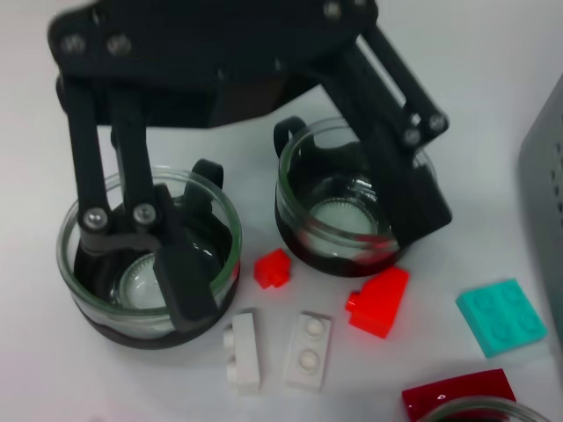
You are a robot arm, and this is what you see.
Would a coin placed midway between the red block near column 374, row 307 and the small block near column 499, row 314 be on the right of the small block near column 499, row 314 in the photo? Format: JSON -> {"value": "no"}
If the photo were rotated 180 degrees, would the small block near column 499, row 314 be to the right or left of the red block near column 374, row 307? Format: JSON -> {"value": "left"}
